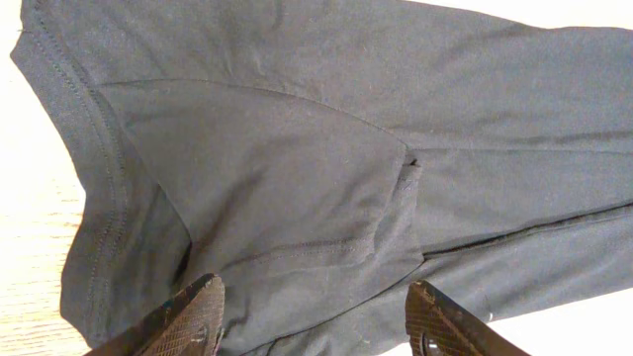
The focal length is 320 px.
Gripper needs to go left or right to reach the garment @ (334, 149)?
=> Hmm, right.
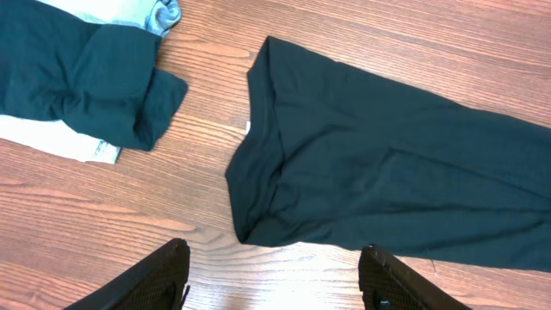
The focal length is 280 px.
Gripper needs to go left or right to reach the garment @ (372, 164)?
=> Hmm, right.
